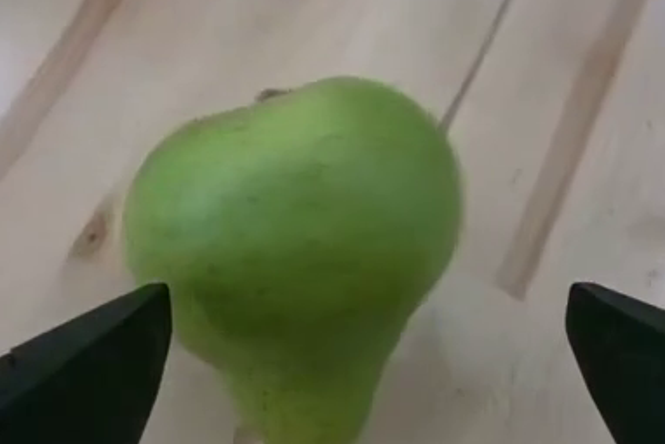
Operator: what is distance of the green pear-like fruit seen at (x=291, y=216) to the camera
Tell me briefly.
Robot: Somewhere near 107 mm.
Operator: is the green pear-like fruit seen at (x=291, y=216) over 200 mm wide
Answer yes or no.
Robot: no
